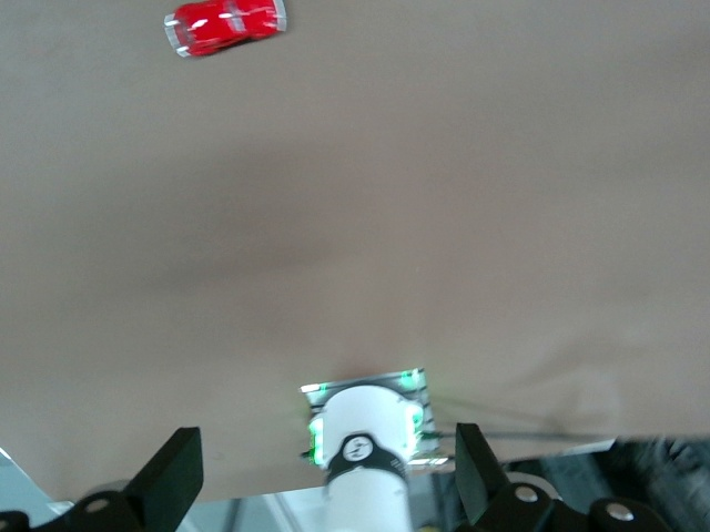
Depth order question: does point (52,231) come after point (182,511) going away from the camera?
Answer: Yes.
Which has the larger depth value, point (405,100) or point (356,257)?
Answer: point (356,257)
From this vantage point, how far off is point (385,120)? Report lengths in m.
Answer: 0.490
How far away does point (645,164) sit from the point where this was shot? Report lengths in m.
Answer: 0.516
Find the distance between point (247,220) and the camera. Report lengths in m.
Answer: 0.551
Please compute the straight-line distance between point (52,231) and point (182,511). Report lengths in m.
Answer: 0.559
